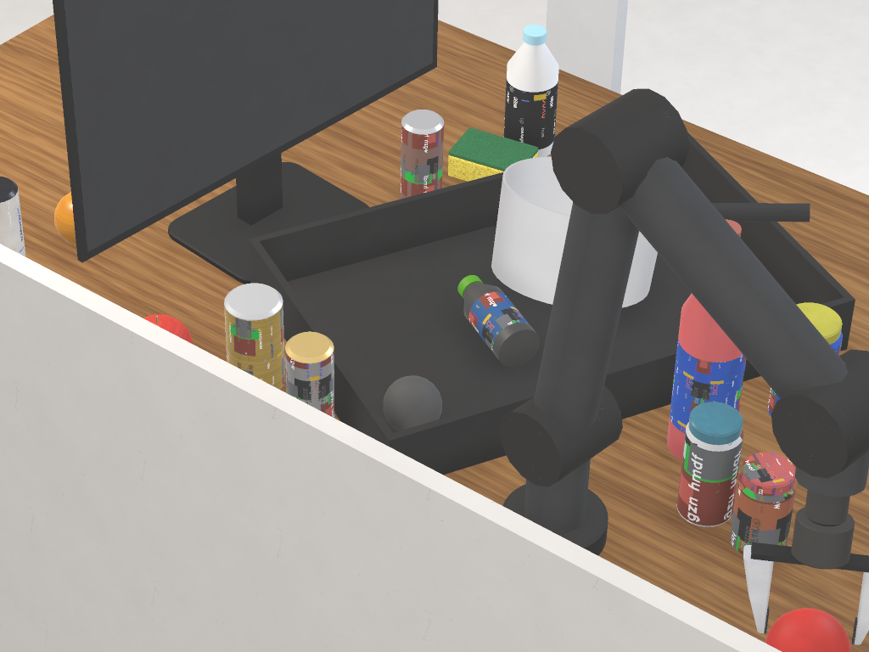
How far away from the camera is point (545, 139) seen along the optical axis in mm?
2997

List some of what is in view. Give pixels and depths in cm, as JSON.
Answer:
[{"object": "bottle", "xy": [498, 322], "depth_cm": 265.5}, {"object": "can", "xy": [421, 153], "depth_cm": 283.8}]

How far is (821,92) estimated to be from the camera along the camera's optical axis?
15.301ft

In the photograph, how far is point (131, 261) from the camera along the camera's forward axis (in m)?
2.819

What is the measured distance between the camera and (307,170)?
296.4cm

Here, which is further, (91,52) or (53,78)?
(53,78)

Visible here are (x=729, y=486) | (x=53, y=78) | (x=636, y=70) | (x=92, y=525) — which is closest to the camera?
(x=92, y=525)

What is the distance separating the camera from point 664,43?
480.1 centimetres

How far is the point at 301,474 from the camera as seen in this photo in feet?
6.581

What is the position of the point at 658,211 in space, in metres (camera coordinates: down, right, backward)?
(-0.104, 0.204, -2.074)

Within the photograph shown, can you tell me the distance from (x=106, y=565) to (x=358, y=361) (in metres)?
0.491

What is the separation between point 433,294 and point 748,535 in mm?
560

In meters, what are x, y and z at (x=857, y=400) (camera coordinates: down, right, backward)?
(0.068, 0.385, -2.079)

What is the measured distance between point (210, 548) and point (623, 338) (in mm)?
735

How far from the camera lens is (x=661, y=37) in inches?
189.75

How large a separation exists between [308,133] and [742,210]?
55.5 cm

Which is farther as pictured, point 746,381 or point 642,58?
point 642,58

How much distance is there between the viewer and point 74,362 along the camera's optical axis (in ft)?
7.025
